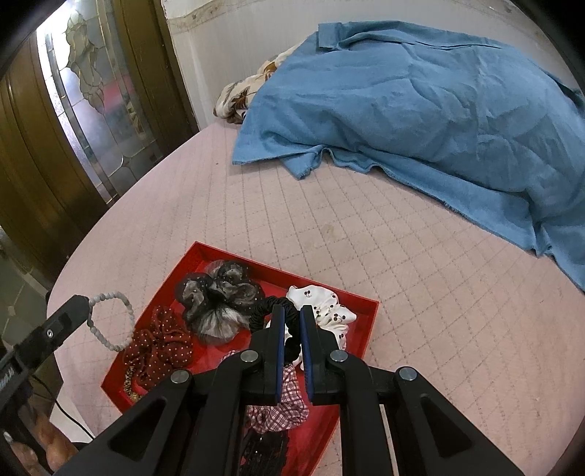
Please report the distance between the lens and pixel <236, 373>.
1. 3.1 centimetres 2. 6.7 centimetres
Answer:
2. 6.7 centimetres
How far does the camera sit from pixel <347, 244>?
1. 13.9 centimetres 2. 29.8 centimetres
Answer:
2. 29.8 centimetres
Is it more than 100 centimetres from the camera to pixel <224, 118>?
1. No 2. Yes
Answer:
1. No
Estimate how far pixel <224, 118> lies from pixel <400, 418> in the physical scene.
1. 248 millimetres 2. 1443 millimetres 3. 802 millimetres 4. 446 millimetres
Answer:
3. 802 millimetres
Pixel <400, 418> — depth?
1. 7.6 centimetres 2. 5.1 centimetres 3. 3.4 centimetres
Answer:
2. 5.1 centimetres
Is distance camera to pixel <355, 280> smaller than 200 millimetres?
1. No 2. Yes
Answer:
1. No
